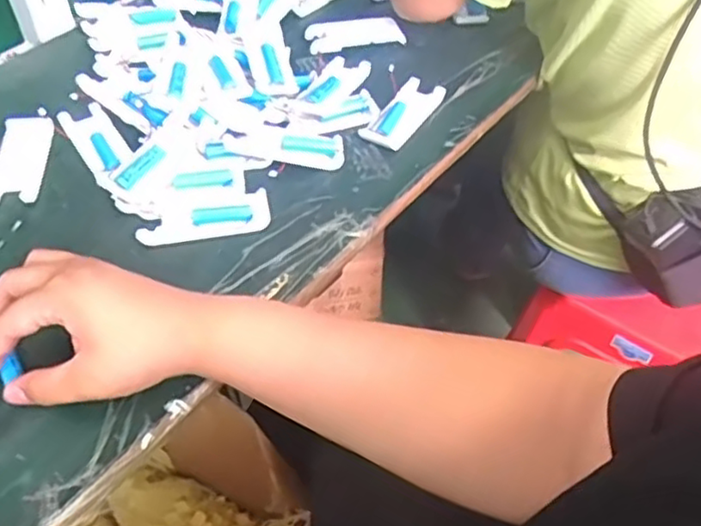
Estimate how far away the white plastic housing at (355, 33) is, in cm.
72.1
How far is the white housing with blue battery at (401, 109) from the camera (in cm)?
64.6
